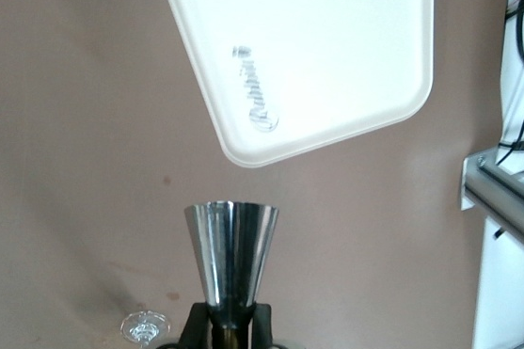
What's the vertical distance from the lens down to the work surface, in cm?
35.1

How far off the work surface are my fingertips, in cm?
24.7

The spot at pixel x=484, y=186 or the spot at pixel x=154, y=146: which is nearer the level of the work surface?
spot at pixel x=154, y=146

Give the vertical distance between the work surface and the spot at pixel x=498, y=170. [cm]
2.6

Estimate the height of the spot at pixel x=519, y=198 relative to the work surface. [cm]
7.5

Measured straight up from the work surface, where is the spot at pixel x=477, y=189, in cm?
3.1

